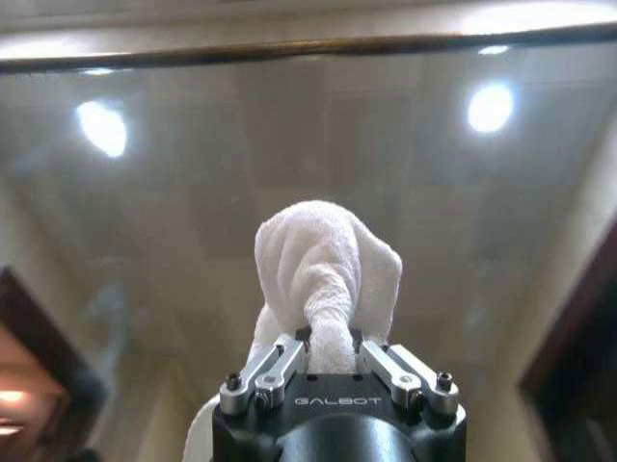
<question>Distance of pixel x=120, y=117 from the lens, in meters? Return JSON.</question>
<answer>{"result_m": 1.04}</answer>
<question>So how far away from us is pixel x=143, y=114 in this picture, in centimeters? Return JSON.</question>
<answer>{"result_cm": 103}</answer>
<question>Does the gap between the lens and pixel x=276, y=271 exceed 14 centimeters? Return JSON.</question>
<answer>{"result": true}</answer>
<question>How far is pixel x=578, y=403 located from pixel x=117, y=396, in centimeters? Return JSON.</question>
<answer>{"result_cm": 207}</answer>
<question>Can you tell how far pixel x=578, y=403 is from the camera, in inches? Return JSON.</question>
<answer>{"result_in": 44}</answer>
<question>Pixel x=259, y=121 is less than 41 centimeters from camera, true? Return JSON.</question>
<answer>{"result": false}</answer>
